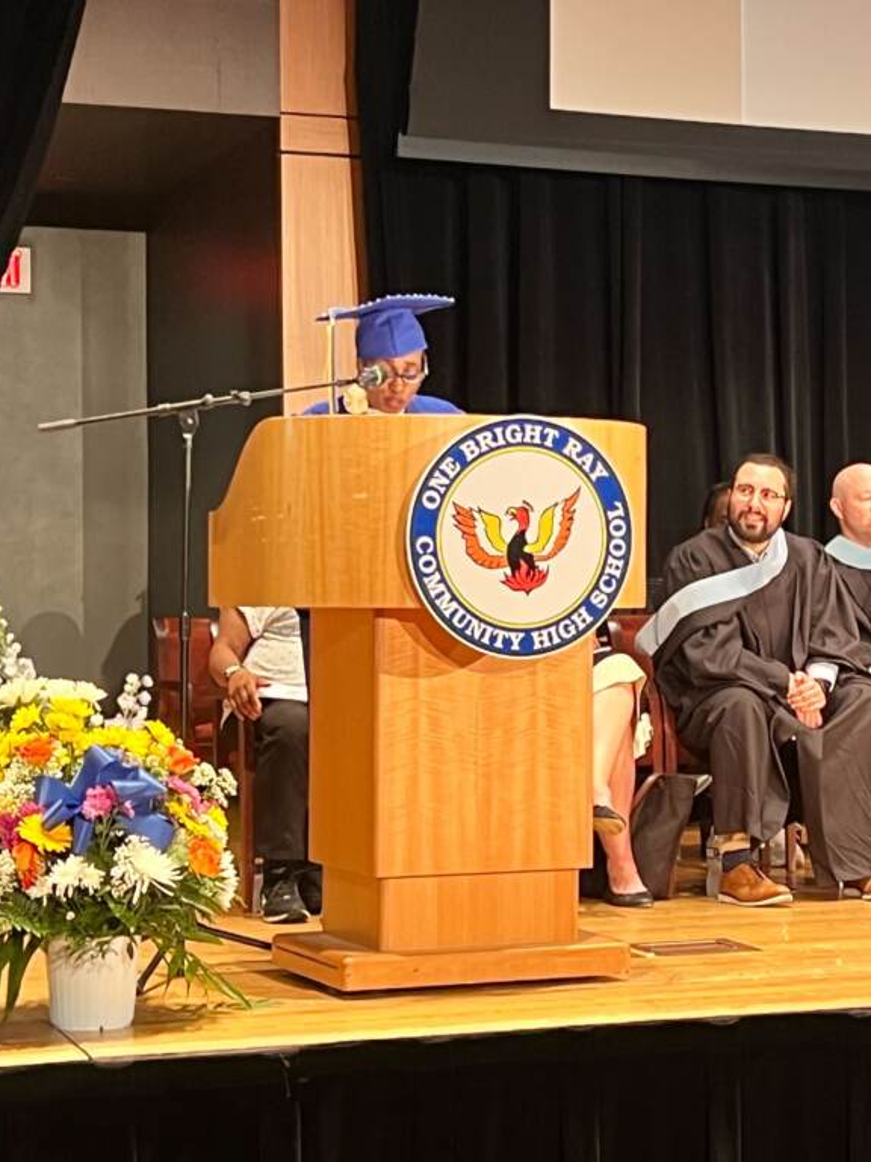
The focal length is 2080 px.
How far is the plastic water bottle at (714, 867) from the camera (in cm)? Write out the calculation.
Opposite edges: (713, 835), (713, 899)
Physical size ≈ 17.0 cm
Size in pixels = 899 − 835 = 64 px
Distance from the camera = focal length × physical size / size in pixels = 2080 × 17.0 / 64 = 552.5 cm
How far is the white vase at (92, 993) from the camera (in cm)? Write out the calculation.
Opposite edges: (95, 942), (95, 1037)
Physical size ≈ 15.5 cm
Size in pixels = 1037 − 942 = 95 px
Distance from the camera = focal length × physical size / size in pixels = 2080 × 15.5 / 95 = 339.4 cm
